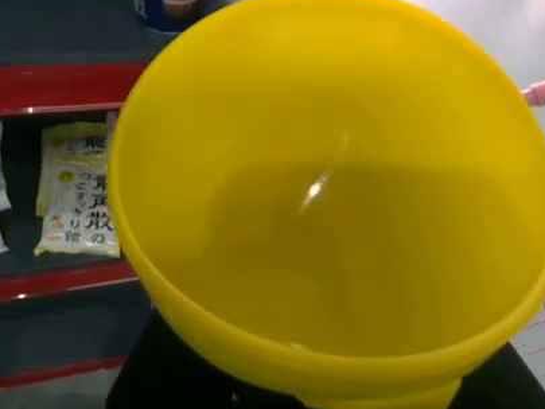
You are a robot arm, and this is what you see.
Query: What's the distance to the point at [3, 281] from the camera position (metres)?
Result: 0.651
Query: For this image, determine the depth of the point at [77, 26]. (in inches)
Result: 14.8
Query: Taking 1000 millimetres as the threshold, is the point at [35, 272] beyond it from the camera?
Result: No.
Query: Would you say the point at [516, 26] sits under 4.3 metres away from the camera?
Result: Yes.
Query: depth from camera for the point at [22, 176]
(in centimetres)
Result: 72.8
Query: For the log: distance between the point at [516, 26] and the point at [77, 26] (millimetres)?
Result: 2267
